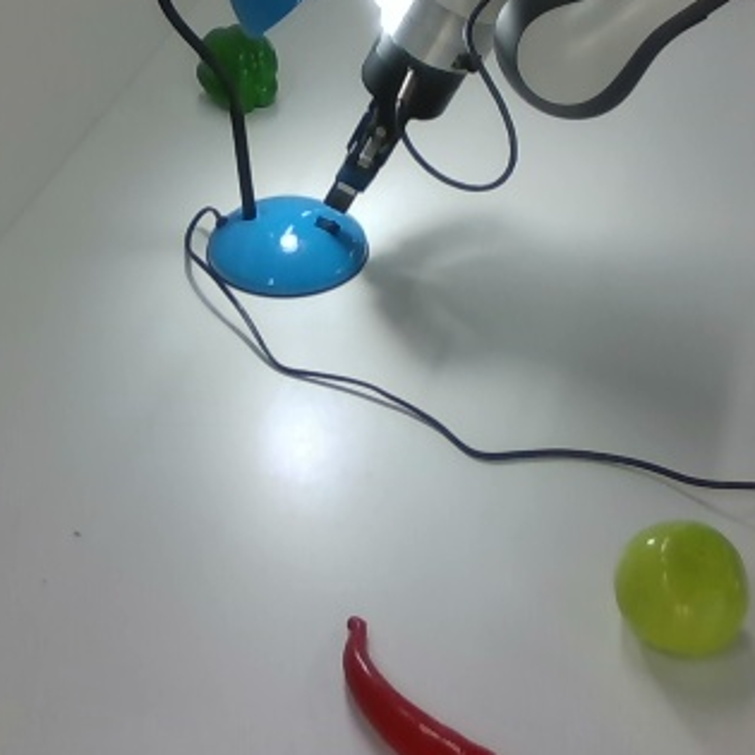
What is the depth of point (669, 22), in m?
0.92
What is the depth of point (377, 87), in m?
1.11
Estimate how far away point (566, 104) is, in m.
0.96
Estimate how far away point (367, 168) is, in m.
1.12
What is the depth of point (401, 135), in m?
1.15
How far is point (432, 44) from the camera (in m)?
1.06
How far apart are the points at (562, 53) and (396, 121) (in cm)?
20.5
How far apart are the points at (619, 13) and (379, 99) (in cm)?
23.9
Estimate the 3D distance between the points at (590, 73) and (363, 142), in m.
0.25
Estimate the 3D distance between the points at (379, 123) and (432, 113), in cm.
4.1
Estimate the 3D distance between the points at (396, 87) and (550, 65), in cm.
18.0
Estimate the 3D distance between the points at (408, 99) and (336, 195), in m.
0.13
